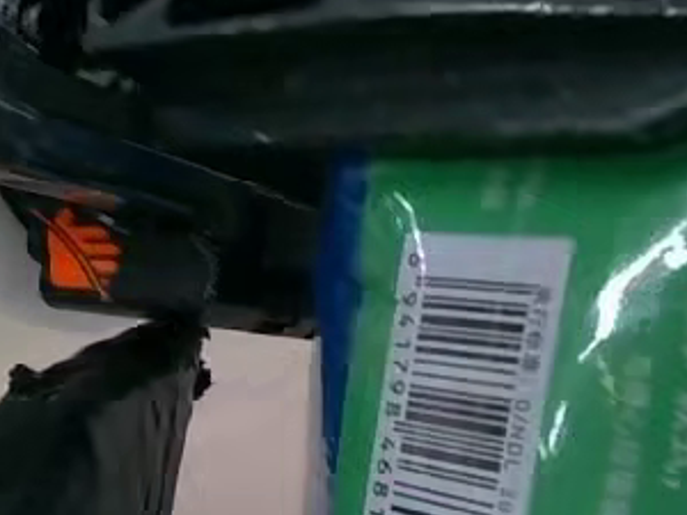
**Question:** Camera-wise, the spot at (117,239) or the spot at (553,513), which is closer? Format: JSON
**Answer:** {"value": "spot at (553,513)"}

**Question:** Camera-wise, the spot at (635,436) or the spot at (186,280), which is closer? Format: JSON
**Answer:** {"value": "spot at (635,436)"}

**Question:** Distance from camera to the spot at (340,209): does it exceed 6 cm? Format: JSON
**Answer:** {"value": true}

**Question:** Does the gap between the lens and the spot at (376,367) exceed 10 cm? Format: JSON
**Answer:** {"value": false}

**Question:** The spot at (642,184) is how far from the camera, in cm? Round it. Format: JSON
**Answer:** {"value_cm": 6}

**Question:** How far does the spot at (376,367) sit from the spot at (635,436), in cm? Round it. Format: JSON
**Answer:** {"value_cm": 2}

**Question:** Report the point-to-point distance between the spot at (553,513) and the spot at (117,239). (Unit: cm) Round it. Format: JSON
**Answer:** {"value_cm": 5}

